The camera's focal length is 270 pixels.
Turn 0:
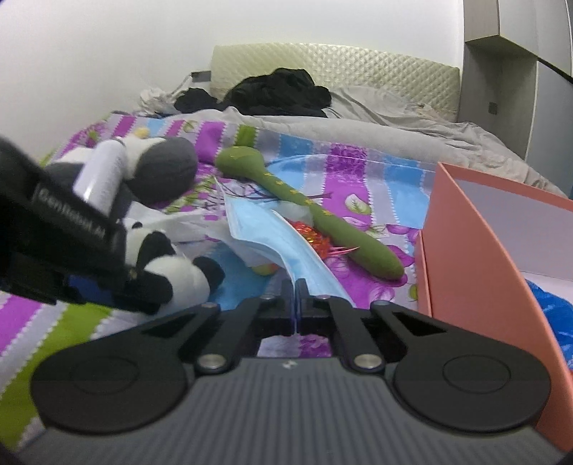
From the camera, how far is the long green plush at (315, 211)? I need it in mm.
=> 343 mm
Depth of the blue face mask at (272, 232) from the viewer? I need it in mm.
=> 205 mm
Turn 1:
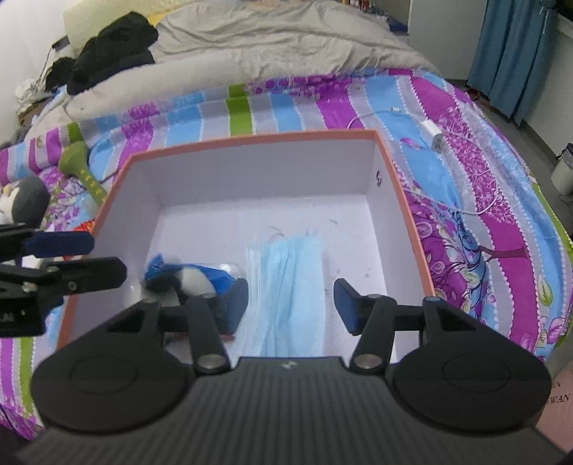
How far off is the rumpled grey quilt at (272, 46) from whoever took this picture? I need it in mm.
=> 611 mm
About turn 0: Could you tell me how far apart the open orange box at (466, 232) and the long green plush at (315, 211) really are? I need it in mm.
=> 219 mm
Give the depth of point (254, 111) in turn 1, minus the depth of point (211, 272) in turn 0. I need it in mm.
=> 311 mm
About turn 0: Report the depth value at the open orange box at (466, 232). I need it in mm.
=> 138 mm
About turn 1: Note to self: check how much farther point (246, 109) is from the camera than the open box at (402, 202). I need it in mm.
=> 292 mm
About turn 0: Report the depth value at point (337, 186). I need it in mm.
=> 460 mm
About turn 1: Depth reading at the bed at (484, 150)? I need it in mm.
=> 386 mm
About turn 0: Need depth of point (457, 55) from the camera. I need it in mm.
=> 1371 mm
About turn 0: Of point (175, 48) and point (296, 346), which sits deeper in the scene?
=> point (175, 48)
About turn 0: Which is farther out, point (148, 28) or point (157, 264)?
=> point (148, 28)
